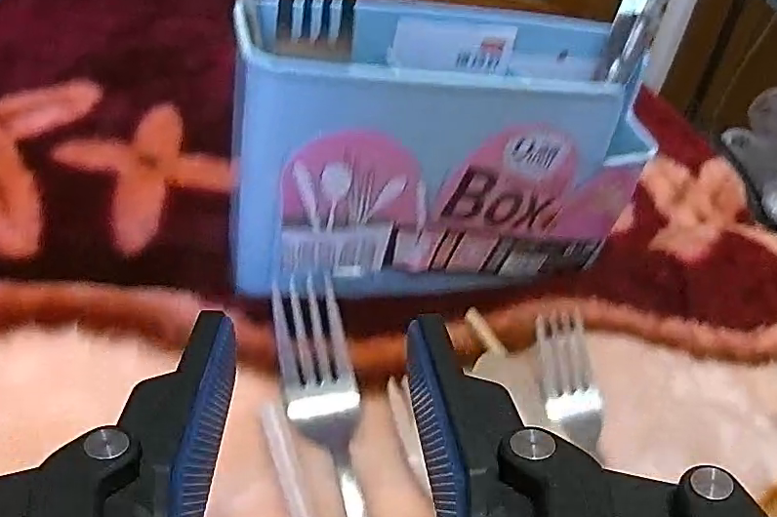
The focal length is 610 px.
The real-world width of the light blue utensil box is close to 0.124 m.
